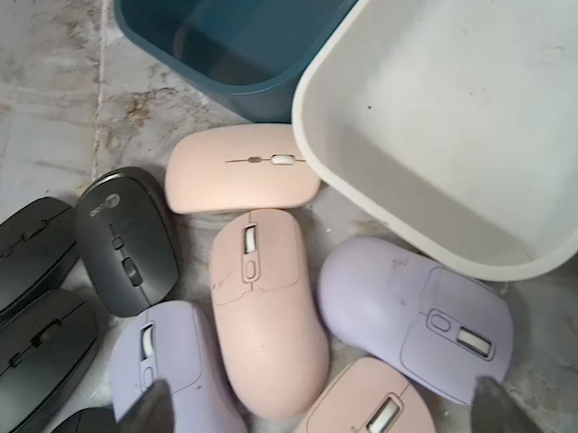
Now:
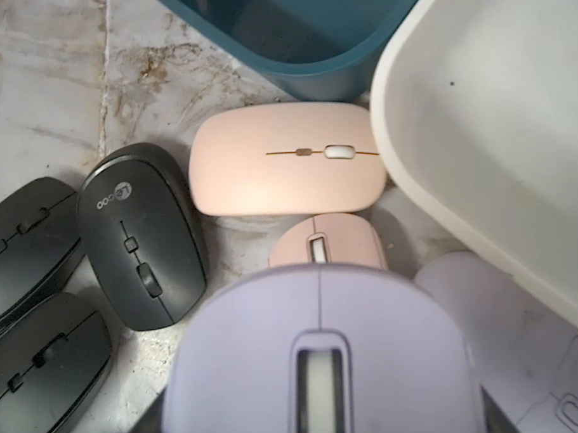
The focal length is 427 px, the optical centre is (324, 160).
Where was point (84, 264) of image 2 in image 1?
[78, 265]
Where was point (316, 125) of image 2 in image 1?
[265, 139]
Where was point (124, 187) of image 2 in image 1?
[113, 198]
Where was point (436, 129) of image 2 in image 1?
[361, 138]
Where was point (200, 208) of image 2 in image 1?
[173, 209]
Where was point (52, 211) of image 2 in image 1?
[51, 222]
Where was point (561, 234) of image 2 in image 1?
[457, 208]
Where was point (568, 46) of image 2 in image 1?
[456, 71]
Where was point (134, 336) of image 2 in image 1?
[117, 322]
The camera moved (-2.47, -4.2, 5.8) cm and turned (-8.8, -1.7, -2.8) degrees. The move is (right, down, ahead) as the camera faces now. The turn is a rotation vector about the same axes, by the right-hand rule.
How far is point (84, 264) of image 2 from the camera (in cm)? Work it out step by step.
In image 1: (78, 265)
Lens distortion: small, but non-square pixels can throw off triangulation
Depth ≈ 25.2 cm
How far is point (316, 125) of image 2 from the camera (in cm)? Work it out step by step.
In image 1: (265, 139)
Lens distortion: small
Without the rotation = (265, 139) rotated by (8.8, 1.7, 2.8) degrees = (280, 70)
Disparity in y = 70 − 125 = -55 px
Pixels from centre = 70 − 160 = -90 px
Depth = (focal length × move down − pixels from centre × move ahead) / disparity = (427 × (-4.2) − (-90) × 5.8) / (-55) = (-1793.4 − (-522)) / (-55) = -1271.4 / (-55) = 23.1 cm
